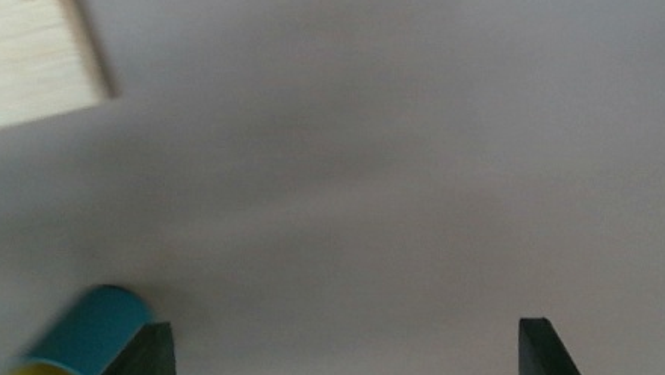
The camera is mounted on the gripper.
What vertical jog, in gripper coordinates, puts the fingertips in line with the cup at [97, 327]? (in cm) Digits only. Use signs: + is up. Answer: -13.6
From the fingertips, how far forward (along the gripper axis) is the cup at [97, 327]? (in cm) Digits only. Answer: 27.5
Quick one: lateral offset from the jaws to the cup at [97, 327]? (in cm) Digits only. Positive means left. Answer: +21.1
